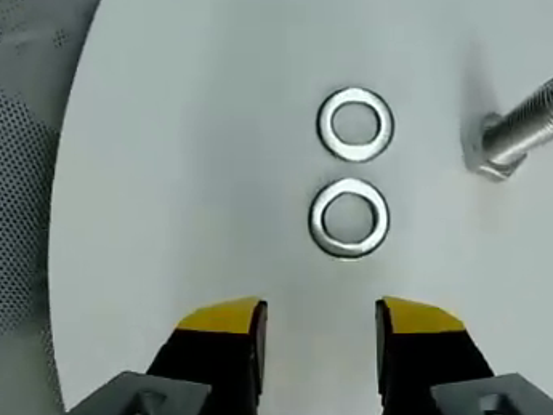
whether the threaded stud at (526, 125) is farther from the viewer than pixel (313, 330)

No.

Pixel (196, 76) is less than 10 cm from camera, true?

No.

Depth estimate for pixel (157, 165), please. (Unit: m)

~0.165 m.

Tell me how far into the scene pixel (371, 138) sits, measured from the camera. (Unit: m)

~0.153 m.

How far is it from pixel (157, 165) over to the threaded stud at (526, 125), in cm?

~16.7 cm.

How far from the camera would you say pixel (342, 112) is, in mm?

~156 mm.

